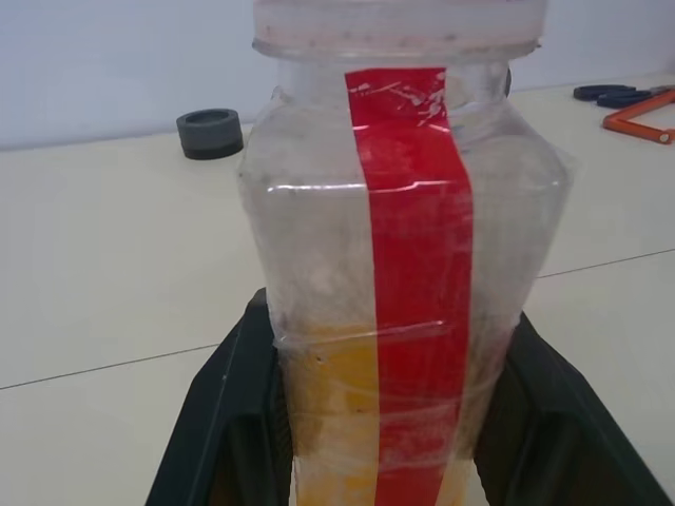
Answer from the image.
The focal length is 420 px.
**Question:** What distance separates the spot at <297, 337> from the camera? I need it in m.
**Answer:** 0.063 meters.

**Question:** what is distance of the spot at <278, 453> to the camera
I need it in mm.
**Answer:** 64 millimeters.

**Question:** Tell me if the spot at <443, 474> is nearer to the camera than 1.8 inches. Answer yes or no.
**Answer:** No.

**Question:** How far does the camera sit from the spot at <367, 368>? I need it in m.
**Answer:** 0.060 meters.

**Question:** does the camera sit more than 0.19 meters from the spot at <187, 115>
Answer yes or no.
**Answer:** Yes.

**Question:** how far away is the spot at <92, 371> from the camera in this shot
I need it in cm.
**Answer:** 19.3 centimeters.

